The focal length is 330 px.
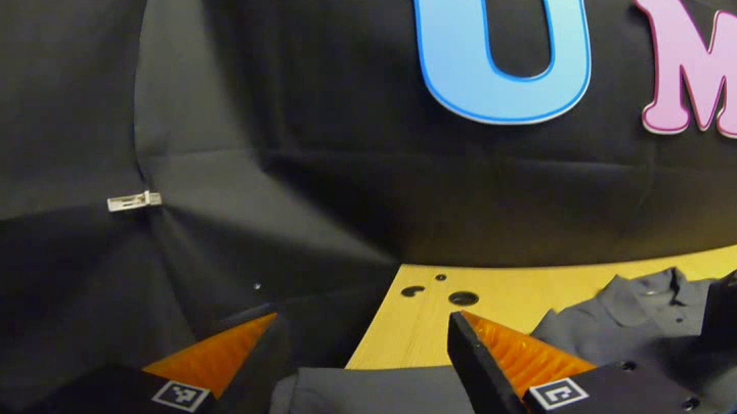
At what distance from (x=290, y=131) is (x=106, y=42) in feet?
1.289

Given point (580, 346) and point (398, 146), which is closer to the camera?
point (580, 346)

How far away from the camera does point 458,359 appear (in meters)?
0.125

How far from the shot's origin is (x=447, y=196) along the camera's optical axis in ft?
1.855

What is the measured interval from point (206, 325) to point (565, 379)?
25.94 inches

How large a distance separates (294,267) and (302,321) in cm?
14.6

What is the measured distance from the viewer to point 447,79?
446 millimetres

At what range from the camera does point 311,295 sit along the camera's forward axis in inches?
25.43

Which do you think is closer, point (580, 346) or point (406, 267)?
point (580, 346)

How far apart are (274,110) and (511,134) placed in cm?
40.4

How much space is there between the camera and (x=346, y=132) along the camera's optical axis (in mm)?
531

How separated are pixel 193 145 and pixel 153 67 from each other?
0.186 meters

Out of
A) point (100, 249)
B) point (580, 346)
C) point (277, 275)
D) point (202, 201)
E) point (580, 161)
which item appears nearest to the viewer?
point (580, 346)

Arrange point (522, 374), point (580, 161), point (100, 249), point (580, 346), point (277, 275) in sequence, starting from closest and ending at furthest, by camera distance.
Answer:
point (522, 374), point (580, 346), point (100, 249), point (580, 161), point (277, 275)

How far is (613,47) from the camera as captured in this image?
0.358m

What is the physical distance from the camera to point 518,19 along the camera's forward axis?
0.385m

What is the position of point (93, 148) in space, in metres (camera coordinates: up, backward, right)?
(0.087, -0.371, -0.431)

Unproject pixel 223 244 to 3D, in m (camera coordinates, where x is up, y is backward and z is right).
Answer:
(-0.086, -0.568, -0.269)

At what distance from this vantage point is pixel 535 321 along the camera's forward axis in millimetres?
443

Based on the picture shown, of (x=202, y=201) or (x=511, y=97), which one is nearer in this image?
(x=511, y=97)

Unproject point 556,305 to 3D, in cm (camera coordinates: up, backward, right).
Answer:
(-20.0, -47.3, 31.8)

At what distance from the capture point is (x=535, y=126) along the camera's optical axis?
457 mm

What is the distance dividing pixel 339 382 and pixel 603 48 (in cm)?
66.7
